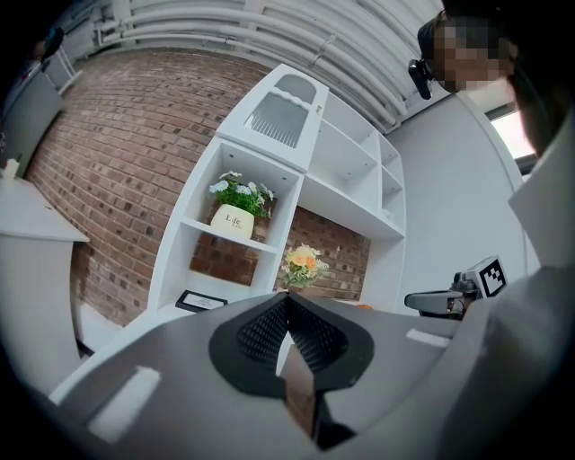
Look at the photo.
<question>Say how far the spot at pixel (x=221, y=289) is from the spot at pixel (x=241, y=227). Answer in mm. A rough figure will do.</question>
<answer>299mm</answer>
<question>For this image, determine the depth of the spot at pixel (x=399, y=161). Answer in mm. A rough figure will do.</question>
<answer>773mm</answer>
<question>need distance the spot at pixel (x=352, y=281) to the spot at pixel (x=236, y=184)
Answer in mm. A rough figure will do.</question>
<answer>932mm</answer>
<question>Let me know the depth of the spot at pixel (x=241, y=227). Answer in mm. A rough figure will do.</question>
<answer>367mm</answer>
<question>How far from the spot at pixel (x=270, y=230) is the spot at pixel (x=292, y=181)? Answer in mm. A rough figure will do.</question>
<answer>196mm</answer>
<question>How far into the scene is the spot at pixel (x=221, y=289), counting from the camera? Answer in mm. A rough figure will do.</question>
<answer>477mm</answer>
